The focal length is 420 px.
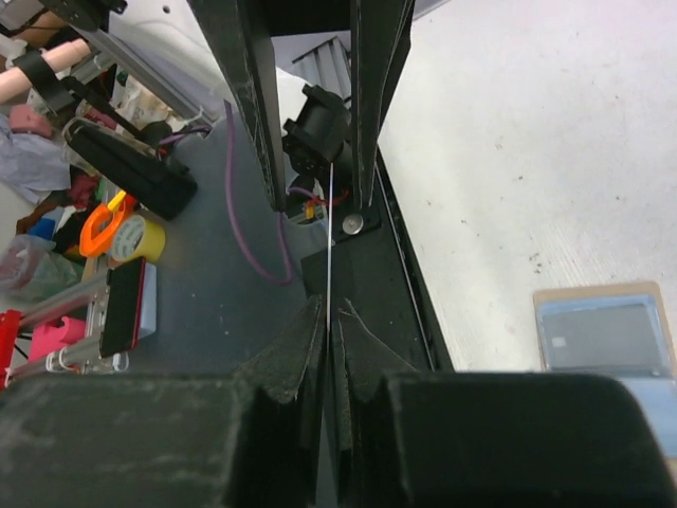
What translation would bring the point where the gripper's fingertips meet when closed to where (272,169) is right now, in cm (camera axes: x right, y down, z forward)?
(-1.9, -4.7, -0.4)

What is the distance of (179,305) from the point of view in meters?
0.658

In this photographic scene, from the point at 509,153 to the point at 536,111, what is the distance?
0.206 ft

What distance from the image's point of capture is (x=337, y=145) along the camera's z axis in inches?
19.40

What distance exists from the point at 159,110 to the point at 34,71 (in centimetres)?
22.6

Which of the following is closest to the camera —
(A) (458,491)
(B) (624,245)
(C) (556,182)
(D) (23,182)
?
(A) (458,491)

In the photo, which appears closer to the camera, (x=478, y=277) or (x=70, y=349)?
(x=478, y=277)

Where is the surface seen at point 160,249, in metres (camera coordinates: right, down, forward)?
(-0.306, -0.006, 0.722)

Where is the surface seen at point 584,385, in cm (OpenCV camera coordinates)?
(2.0, 1.1, 3.4)

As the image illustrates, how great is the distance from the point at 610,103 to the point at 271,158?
0.473 metres

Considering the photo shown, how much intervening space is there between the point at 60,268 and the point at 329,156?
2184 millimetres

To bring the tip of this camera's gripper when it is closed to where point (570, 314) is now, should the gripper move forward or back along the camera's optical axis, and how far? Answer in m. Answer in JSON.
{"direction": "forward", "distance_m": 0.244}

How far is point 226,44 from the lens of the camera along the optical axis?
0.125 metres

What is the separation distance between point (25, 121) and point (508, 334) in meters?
2.665

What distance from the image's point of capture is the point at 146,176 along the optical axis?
2.253 feet

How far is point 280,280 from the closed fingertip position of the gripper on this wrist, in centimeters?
43.8

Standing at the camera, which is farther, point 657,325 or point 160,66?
point 160,66

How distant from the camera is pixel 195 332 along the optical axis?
2.035ft

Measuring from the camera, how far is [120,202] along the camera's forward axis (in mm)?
799

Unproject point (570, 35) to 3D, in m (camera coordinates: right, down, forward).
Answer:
(0.292, -0.270, 0.512)

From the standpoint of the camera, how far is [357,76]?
0.130 meters

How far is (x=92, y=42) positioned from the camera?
0.626 metres

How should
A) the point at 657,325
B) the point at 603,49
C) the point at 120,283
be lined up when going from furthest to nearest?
the point at 120,283, the point at 603,49, the point at 657,325

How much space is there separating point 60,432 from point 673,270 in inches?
18.63

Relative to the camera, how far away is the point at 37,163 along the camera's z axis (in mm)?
2268

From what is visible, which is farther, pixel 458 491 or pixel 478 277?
pixel 478 277

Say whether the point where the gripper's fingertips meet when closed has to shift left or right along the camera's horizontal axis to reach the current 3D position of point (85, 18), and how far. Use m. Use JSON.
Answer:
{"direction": "left", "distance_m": 0.223}
